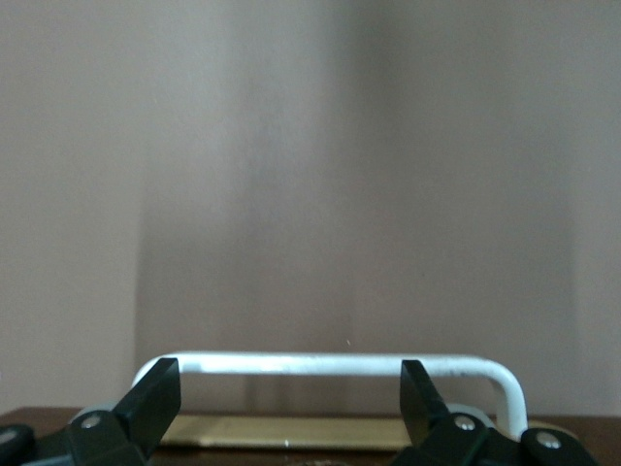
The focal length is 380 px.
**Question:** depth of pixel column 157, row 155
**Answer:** 30.9 cm

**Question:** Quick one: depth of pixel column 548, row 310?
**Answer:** 29.6 cm

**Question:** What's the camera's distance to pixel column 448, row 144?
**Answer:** 30.5 cm

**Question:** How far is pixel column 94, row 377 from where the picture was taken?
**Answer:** 29.9 cm

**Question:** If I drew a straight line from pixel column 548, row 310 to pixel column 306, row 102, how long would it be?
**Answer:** 25.6 cm

